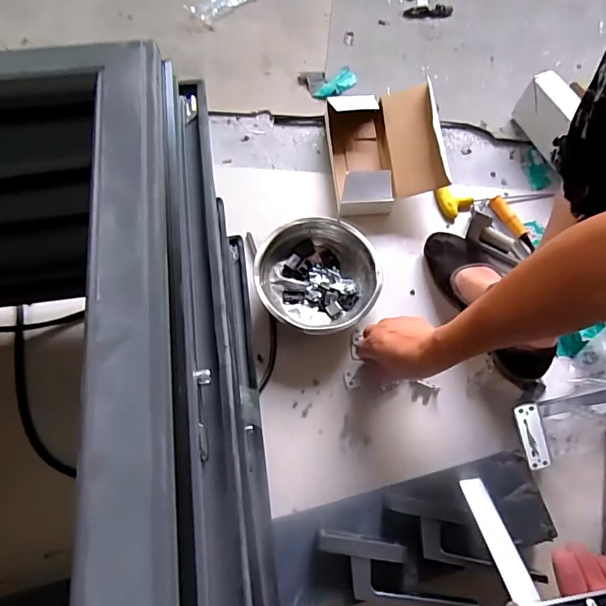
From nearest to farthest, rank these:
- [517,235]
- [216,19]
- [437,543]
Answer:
[437,543] → [517,235] → [216,19]

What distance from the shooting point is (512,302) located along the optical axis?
389mm

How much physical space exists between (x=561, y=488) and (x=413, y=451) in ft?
0.651

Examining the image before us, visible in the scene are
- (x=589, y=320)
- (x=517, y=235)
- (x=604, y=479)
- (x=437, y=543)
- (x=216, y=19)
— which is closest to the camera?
(x=589, y=320)

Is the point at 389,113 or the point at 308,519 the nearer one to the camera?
the point at 308,519

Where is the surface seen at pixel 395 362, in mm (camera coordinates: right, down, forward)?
(110, 68, 545)

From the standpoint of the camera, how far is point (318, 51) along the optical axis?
3.027 ft

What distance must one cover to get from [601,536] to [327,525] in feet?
1.170

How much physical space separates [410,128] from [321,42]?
330mm

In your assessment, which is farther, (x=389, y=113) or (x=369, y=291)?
(x=389, y=113)

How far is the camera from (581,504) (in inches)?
23.80

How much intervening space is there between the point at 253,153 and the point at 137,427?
0.706 meters

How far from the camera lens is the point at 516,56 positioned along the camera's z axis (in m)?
0.932

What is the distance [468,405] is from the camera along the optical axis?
2.146ft

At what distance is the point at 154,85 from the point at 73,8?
2.868ft

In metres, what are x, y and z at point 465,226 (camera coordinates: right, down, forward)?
(0.272, -0.129, 0.748)

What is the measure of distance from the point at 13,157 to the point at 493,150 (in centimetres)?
77.3

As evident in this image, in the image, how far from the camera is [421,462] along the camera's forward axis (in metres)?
0.629

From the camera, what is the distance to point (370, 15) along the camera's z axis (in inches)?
38.30

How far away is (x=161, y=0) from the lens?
96.7 centimetres

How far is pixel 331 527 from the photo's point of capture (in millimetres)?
524

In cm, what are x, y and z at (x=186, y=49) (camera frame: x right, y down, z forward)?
(-23.0, -50.9, 89.0)

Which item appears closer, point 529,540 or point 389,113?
point 529,540
